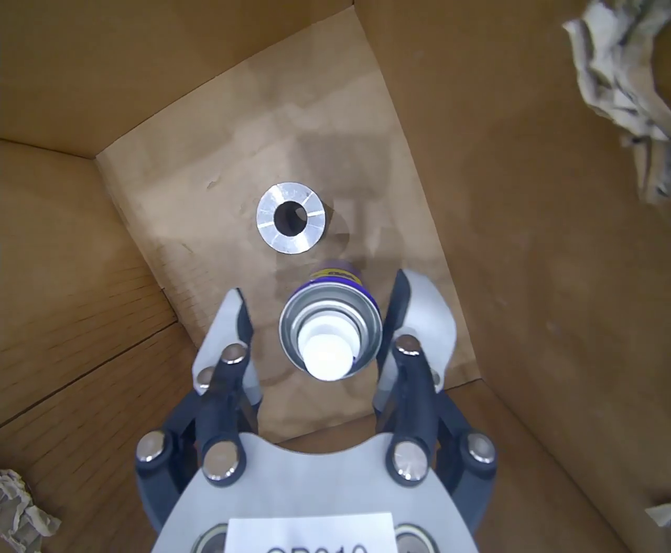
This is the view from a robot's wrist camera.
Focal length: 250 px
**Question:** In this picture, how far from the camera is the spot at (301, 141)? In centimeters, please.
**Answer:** 18.3cm

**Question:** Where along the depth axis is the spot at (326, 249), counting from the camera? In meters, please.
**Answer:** 0.198m

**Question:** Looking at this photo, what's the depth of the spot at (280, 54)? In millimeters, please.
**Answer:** 170mm

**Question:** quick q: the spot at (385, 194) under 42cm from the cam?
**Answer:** yes

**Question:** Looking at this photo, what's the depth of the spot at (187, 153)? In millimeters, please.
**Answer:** 190mm

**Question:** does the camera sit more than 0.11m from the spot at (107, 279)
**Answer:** yes

